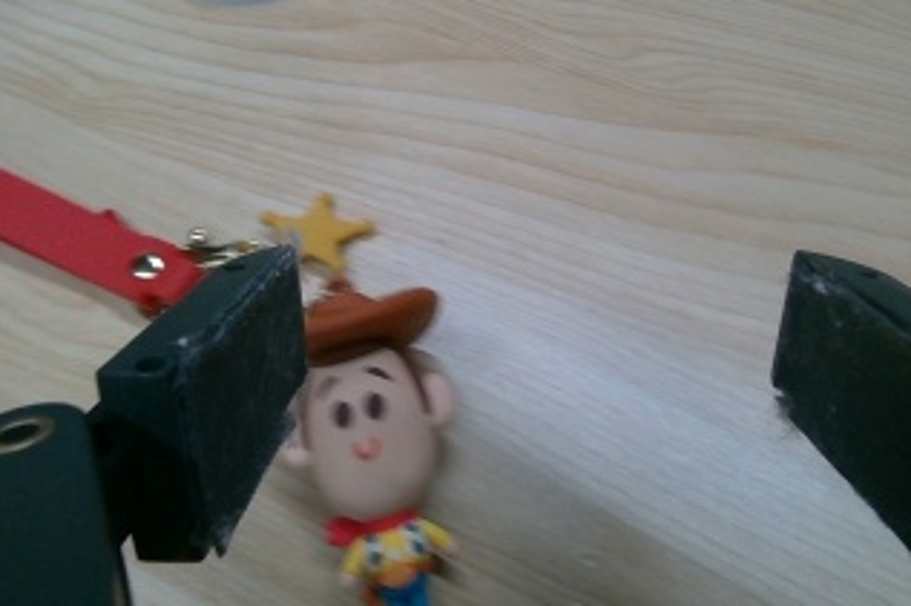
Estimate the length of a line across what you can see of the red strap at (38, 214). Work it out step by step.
Real size ≈ 1.7 cm
Edge pixels: (23, 251), (48, 193)
Apparent size = √((48 − 23)² + (251 − 193)²) = 63 px
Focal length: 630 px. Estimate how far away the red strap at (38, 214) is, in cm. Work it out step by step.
Distance from the camera = focal length × real size / apparent size = 630 × 1.7 / 63 = 17.0 cm
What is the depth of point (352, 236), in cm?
16.8
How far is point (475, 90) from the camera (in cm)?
20.1
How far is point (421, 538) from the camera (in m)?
0.116
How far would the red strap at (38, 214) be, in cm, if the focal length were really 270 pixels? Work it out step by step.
Distance from the camera = focal length × real size / apparent size = 270 × 1.7 / 63 = 7.3 cm
